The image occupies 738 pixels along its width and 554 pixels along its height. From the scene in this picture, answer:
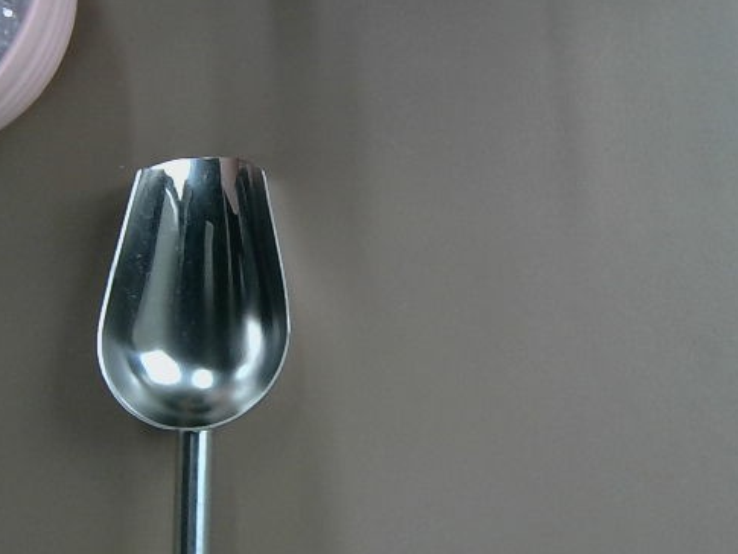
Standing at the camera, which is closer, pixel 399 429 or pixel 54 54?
pixel 54 54

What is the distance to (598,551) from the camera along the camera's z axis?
1.258 ft

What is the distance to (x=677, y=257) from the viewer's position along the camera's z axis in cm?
38.5

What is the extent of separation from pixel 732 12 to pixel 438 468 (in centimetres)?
29.7

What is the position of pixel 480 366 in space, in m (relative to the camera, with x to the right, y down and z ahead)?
(0.061, 0.049, 0.388)

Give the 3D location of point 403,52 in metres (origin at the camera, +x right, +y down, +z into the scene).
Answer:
(0.020, -0.126, 0.394)

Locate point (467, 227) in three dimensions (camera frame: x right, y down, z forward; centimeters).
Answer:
(5.5, -2.7, 39.0)

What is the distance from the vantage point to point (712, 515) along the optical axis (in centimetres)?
38.1

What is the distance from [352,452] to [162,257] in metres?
0.149

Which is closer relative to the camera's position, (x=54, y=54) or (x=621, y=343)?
(x=54, y=54)

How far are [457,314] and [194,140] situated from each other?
0.582ft

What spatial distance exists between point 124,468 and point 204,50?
0.240 m

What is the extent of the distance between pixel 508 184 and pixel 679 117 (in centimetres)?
9.9

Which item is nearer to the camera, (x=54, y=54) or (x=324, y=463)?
(x=54, y=54)

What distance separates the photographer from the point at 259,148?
0.396m

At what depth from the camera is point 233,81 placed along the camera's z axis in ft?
1.303

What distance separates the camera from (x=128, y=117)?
39.9 cm

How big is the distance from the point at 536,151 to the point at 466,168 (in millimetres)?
39

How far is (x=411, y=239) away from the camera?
0.391m

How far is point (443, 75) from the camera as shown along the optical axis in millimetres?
392

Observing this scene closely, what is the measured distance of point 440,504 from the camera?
15.27 inches
